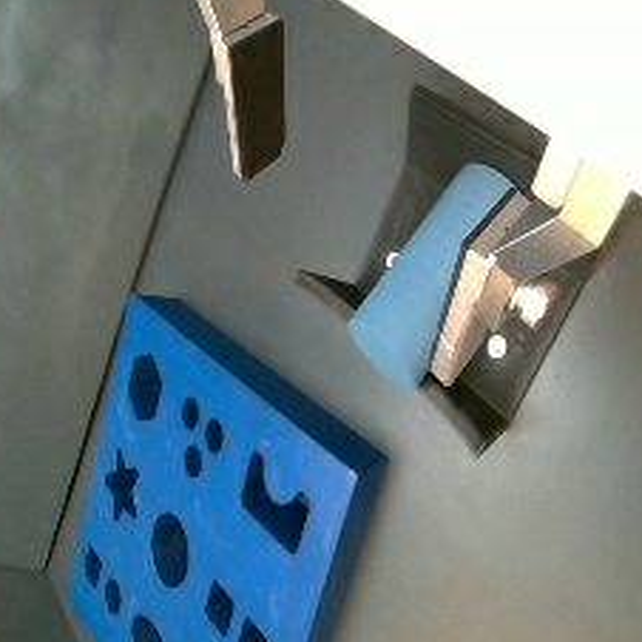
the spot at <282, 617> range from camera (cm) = 28
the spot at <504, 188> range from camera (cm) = 24
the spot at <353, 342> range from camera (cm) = 32
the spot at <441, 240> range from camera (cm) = 23
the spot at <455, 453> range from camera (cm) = 28
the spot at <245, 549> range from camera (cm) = 30
